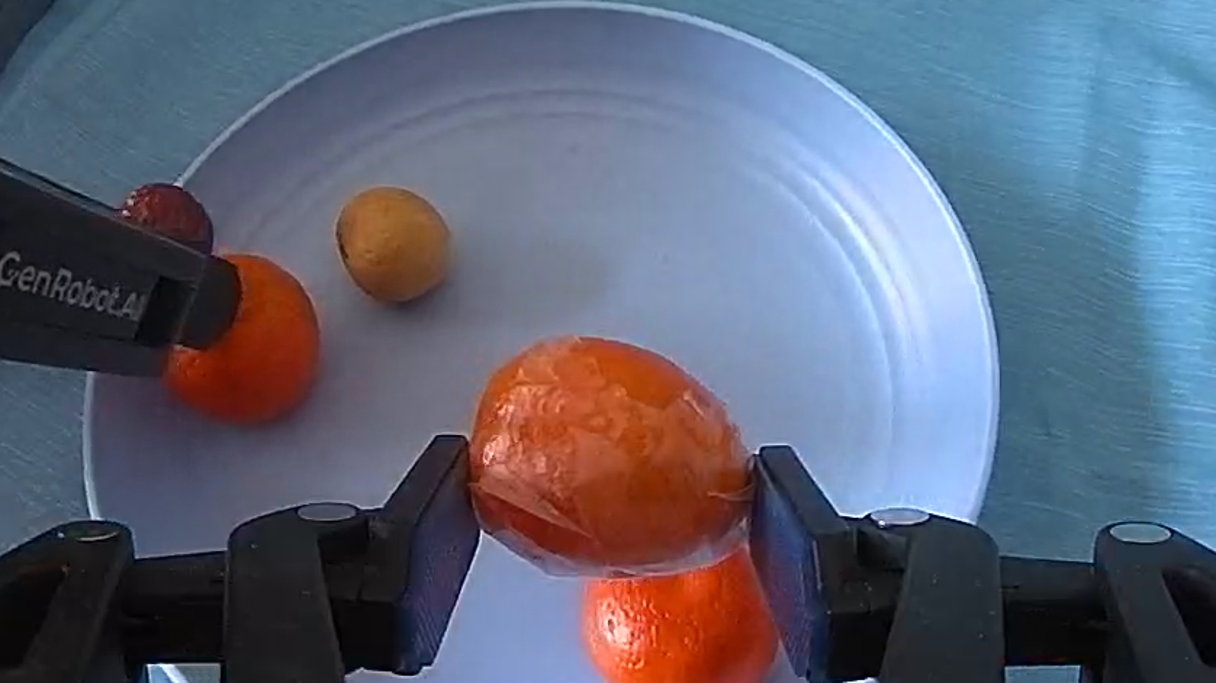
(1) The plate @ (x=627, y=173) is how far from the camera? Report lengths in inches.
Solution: Around 10.5 in
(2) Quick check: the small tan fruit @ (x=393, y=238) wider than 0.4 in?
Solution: Yes
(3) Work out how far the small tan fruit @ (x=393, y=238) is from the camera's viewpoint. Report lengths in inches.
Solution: Around 9.6 in
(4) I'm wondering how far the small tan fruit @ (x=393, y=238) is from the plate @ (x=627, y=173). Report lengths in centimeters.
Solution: Around 6.0 cm
